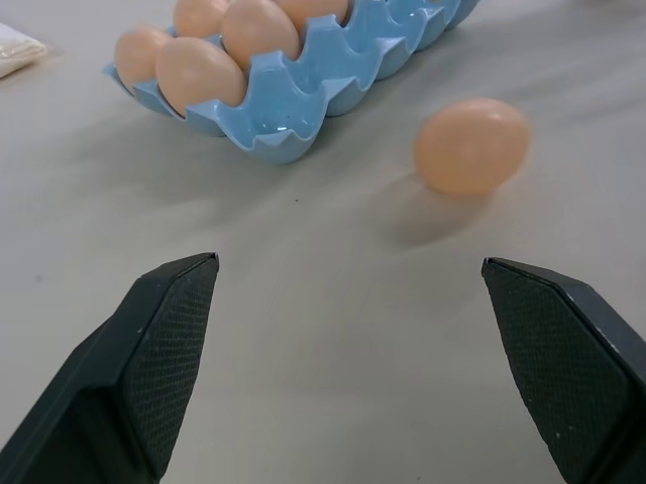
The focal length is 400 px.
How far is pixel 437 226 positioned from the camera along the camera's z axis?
0.174 metres

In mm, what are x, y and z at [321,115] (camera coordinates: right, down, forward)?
(0, -65, 201)

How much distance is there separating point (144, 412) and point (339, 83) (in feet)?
0.592

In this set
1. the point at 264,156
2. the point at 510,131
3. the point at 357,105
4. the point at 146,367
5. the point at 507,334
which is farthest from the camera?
the point at 357,105

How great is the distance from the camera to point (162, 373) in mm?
67

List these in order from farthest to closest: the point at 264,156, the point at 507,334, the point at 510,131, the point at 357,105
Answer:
the point at 357,105, the point at 264,156, the point at 510,131, the point at 507,334

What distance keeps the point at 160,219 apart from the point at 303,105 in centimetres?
9.5

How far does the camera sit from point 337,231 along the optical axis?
0.591ft

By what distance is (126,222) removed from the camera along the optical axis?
0.205 m

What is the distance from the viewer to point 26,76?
34.3 cm

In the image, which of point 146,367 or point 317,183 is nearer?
point 146,367

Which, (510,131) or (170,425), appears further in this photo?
(510,131)

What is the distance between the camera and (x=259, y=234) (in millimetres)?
186

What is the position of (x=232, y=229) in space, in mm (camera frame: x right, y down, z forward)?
(-43, -7, 191)

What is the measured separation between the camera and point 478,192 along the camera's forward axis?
16.9cm

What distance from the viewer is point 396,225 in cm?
17.8

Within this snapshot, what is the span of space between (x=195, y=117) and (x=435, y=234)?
12.5 cm

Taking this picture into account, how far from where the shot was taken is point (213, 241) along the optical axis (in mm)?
187

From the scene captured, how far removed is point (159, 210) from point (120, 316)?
15.4 centimetres

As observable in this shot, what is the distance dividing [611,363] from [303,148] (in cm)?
16.6

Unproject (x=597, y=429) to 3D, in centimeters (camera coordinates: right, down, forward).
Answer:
(4.3, 2.9, 6.2)

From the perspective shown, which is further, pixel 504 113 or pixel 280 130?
pixel 280 130

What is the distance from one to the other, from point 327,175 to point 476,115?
0.262 feet
